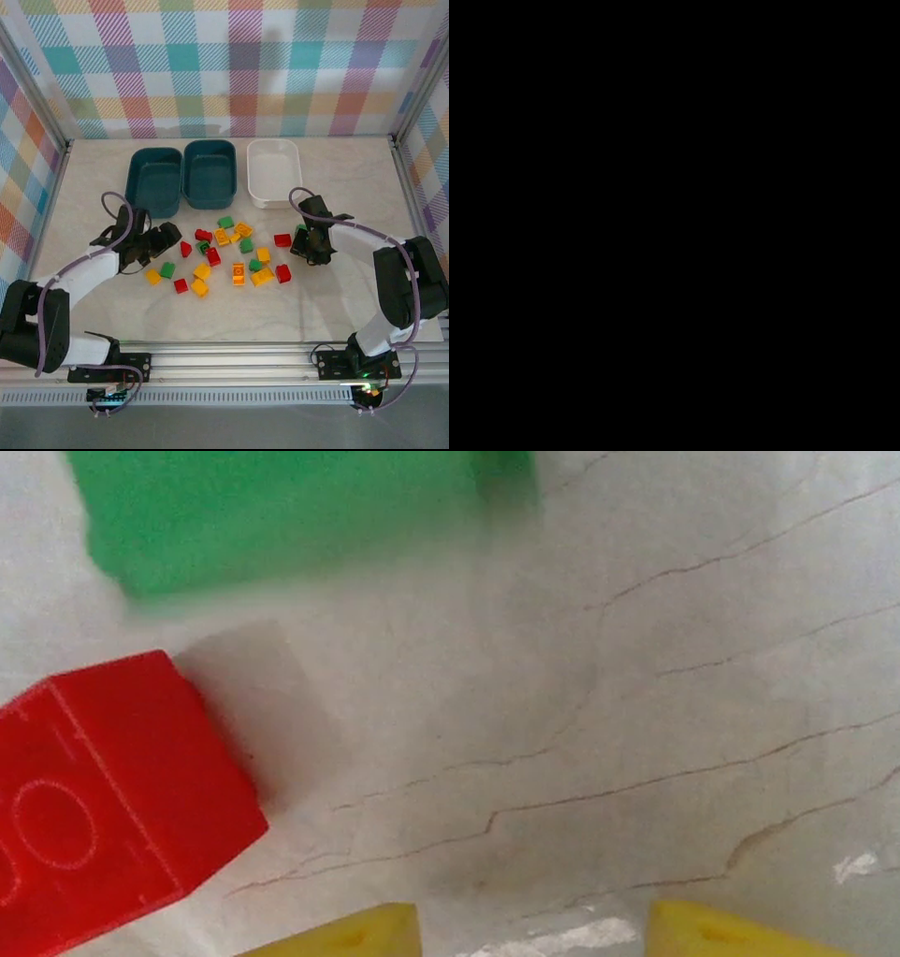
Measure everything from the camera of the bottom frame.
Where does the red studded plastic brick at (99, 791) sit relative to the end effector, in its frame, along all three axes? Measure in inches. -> left by 2.1, up by 1.0 and back by 0.0
